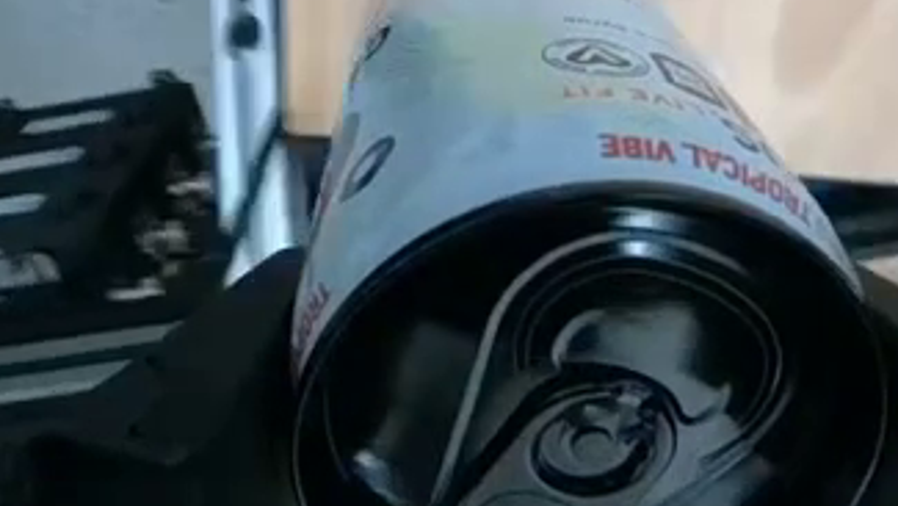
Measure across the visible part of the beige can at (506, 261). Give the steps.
Real span ≈ 5.0 cm
Edge pixels: (305, 261), (846, 261)
Apparent span = 846 − 305 = 541 px
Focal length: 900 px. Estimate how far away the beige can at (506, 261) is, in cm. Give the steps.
Distance = focal length × real span / apparent span = 900 × 5.0 / 541 = 8.3 cm
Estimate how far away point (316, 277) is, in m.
0.08
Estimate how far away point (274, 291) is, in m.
0.09
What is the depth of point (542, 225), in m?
0.07
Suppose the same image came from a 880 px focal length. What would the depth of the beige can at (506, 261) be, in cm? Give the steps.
Distance = focal length × real span / apparent span = 880 × 5.0 / 541 = 8.1 cm
